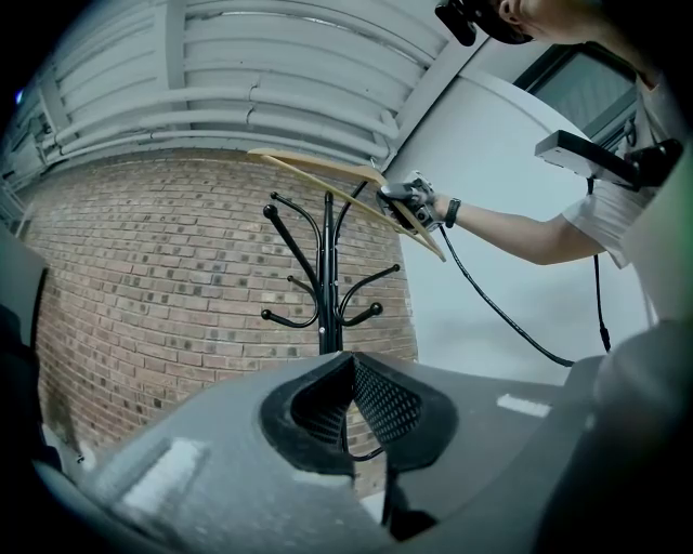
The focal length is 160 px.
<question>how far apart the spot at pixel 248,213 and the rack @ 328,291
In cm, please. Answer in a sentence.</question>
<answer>That's roughly 72.7 cm.</answer>
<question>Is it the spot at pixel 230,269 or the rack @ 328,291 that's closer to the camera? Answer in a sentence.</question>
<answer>The nearer one is the rack @ 328,291.</answer>
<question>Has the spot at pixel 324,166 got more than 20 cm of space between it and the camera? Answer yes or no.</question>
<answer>Yes.</answer>
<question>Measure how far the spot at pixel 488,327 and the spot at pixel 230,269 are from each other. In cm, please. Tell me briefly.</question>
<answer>approx 111.2 cm</answer>
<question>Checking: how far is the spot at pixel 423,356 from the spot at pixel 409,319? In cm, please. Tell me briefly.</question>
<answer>Just about 22.2 cm.</answer>
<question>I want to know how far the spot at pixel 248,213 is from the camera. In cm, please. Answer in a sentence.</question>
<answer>The spot at pixel 248,213 sits about 75.2 cm away.</answer>
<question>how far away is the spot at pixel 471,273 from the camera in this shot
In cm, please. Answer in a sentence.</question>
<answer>The spot at pixel 471,273 sits about 61.8 cm away.</answer>
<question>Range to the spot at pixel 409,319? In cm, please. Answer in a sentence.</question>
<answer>The camera is 90.1 cm from the spot at pixel 409,319.</answer>
